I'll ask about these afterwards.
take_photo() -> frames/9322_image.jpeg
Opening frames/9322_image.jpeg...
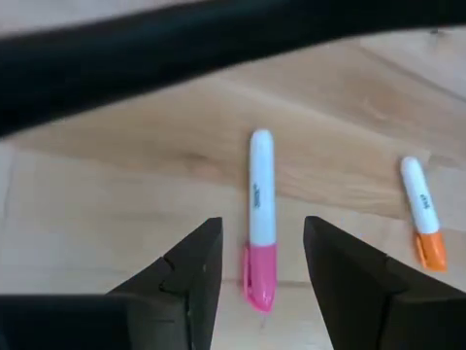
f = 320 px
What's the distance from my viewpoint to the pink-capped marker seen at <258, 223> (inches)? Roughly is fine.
Approximately 6 inches.
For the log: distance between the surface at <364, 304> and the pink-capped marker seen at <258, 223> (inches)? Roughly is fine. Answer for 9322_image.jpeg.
Approximately 3 inches.
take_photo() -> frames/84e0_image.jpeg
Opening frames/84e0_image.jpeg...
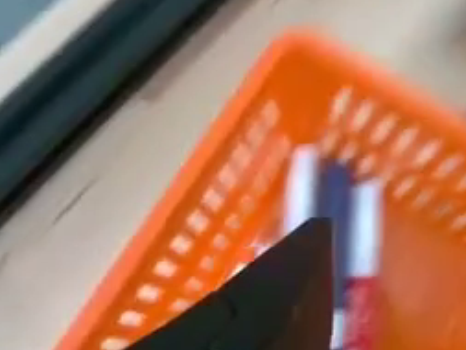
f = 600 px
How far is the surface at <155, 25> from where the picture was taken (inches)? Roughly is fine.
Approximately 8 inches.
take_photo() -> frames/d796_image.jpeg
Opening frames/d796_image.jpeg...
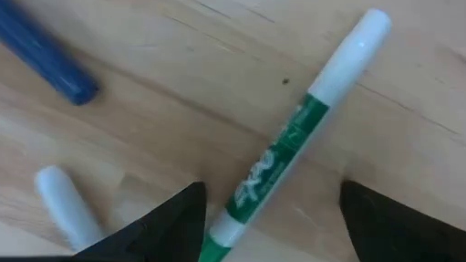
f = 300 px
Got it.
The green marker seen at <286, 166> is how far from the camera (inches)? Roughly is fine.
Approximately 4 inches.
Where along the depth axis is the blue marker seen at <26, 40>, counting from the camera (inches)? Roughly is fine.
Approximately 4 inches.
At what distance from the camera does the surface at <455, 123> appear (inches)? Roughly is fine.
Approximately 4 inches.
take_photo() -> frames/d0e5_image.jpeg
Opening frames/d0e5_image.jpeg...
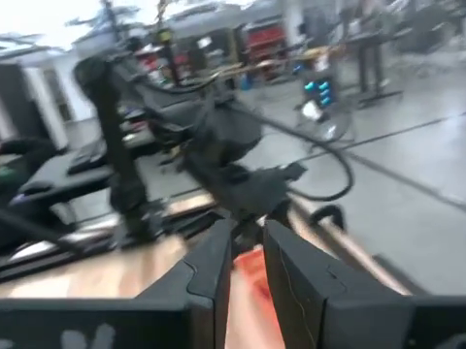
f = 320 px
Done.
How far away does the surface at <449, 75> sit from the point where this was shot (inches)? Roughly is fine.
Approximately 213 inches.
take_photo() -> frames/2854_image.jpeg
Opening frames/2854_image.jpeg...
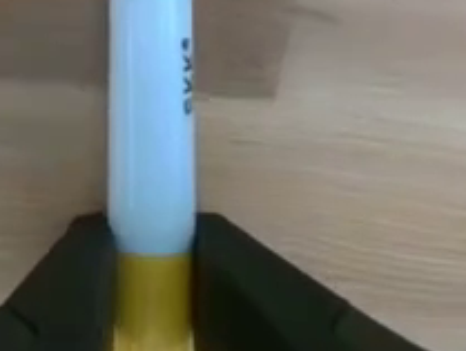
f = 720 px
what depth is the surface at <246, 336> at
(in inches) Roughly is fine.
Approximately 3 inches.
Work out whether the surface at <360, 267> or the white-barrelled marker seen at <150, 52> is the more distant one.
The surface at <360, 267>.
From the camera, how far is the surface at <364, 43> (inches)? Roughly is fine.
Approximately 4 inches.
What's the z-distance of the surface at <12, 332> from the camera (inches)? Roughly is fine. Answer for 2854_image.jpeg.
Approximately 3 inches.
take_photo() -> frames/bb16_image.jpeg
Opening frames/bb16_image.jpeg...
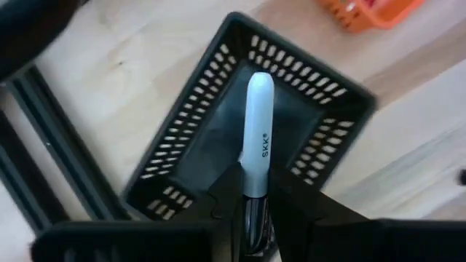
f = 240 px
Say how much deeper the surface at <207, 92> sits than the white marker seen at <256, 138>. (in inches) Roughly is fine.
Approximately 4 inches.
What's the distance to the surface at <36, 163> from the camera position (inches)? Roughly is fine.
Approximately 9 inches.
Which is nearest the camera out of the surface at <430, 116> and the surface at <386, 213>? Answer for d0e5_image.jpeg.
The surface at <386, 213>.
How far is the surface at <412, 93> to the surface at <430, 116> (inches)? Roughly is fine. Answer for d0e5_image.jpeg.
Approximately 52 inches.
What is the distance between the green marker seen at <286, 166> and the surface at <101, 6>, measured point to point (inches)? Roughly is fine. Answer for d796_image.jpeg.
Approximately 3 inches.
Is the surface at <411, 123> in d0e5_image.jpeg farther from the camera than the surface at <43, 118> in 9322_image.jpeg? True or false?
True.
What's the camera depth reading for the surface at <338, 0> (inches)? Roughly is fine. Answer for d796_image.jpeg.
Approximately 3 inches.
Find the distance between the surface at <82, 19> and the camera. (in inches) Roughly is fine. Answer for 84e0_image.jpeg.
Approximately 9 inches.
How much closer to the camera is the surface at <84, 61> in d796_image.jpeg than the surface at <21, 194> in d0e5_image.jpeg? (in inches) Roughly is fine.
36 inches.
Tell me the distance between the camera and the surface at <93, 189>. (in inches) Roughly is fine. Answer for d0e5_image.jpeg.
Approximately 43 inches.
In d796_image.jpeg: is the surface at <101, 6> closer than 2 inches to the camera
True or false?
False.
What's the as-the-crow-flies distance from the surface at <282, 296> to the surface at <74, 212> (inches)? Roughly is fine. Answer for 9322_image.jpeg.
Approximately 4 inches.
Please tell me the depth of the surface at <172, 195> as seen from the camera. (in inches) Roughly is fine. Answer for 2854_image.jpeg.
Approximately 4 inches.
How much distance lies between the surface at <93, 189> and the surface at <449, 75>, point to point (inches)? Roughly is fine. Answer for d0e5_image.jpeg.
Approximately 244 inches.
